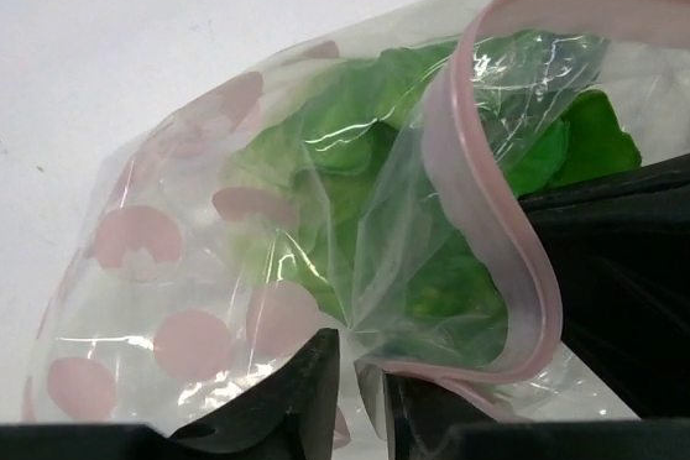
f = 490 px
the pink zip strip at (523, 255) lateral offset from jaws (mm; use signs: + is right)	35
the pink zip strip at (523, 255) depth estimate (mm)	99
tool tip to the zip-top bag at (202, 267) along axis (mm)	88
end effector lateral offset to the zip-top bag at (202, 267) (mm; count right as positive)	-87
